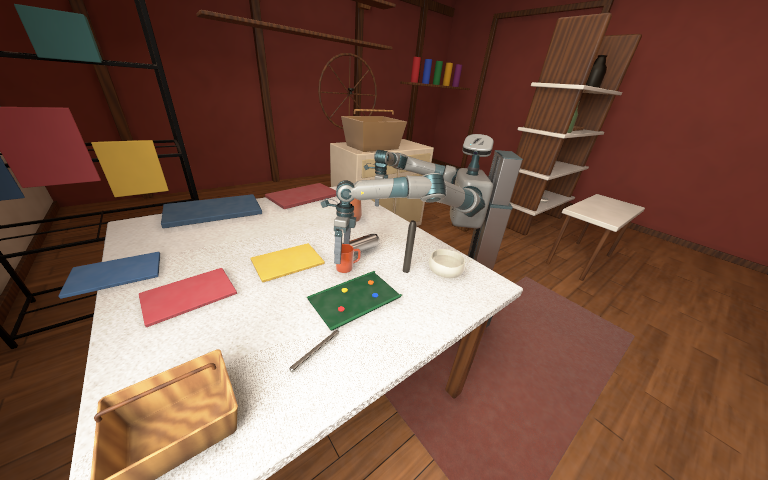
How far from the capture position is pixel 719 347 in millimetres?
2003

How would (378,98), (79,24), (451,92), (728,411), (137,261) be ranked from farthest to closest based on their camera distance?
(451,92) > (378,98) > (728,411) > (79,24) > (137,261)

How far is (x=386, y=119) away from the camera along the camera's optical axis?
277.6 centimetres

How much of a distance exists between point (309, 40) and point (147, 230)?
12.259ft

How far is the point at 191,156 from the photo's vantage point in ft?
11.758

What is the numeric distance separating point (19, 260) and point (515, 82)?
20.382 ft

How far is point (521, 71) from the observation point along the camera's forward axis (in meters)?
4.429

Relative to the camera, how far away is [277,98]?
3904 mm

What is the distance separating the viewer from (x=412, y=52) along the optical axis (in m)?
4.902

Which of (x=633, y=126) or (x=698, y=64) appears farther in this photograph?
(x=633, y=126)

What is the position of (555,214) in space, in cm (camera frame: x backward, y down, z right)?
(-393.0, -36.7, 246.8)

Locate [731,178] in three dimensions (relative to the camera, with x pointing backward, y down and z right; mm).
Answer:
(-3042, -685, 3872)

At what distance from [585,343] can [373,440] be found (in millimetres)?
1612

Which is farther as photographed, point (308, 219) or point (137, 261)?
point (308, 219)

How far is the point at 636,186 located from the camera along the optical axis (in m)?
3.681

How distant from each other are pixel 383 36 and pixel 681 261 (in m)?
5.100

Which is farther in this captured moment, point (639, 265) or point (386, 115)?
point (386, 115)

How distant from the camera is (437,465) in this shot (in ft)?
4.063

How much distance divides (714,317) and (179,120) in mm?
5796

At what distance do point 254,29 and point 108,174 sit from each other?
9.549 feet

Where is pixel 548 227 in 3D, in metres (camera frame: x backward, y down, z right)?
(-3.633, -0.166, 2.189)

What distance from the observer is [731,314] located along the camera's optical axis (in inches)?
92.41

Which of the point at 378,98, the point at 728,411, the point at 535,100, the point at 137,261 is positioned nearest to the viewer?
the point at 137,261
